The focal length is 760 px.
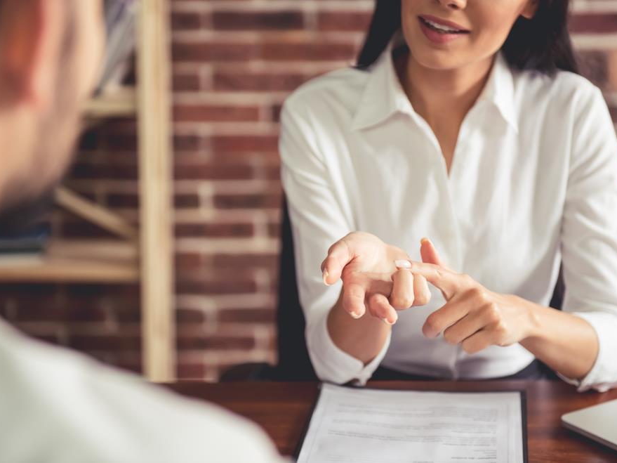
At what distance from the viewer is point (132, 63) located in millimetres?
2121

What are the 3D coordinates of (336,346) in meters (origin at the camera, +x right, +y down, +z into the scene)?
(0.04, 0.18, 1.18)

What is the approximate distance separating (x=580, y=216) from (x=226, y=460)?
101 centimetres

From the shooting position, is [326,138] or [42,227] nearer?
[326,138]

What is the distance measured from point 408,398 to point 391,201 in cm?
43

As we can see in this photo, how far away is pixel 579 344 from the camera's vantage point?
113 centimetres

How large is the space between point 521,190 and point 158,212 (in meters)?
1.06

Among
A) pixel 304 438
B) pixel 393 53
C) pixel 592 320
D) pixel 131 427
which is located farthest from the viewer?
pixel 393 53

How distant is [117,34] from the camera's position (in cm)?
187

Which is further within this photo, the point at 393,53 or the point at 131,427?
the point at 393,53

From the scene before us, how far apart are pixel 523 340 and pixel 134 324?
148 cm

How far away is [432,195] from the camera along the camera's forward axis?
134 centimetres

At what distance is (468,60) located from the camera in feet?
4.08

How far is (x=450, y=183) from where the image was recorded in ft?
4.41

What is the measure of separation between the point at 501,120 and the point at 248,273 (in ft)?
3.56

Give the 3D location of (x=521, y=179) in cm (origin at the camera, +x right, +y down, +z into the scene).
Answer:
(38, -9, 133)

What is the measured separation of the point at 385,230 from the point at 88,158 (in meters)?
1.19

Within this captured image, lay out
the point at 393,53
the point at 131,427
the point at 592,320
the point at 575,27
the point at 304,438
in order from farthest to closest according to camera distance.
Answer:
1. the point at 575,27
2. the point at 393,53
3. the point at 592,320
4. the point at 304,438
5. the point at 131,427

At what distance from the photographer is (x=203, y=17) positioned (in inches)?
84.0

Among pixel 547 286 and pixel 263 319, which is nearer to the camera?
pixel 547 286

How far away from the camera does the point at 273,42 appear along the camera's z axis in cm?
214

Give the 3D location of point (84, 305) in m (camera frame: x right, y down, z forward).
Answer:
(-0.68, 0.22, 2.31)

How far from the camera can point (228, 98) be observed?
2166 mm
